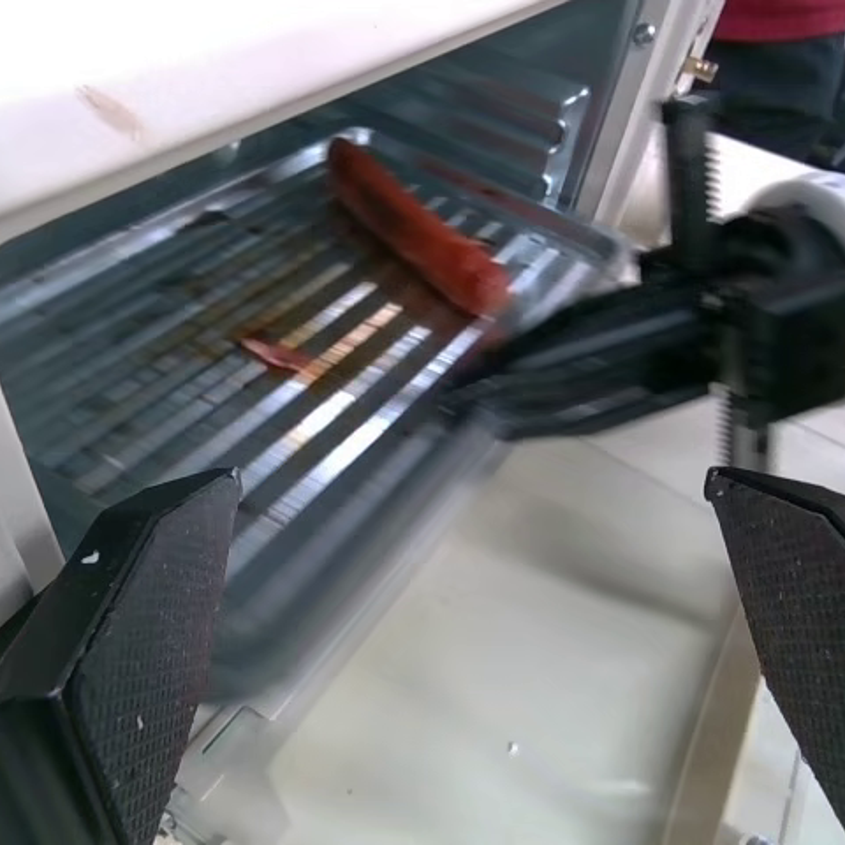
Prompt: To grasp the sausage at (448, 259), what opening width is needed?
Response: about 1.9 centimeters

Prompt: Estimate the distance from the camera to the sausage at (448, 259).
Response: about 23.7 centimeters

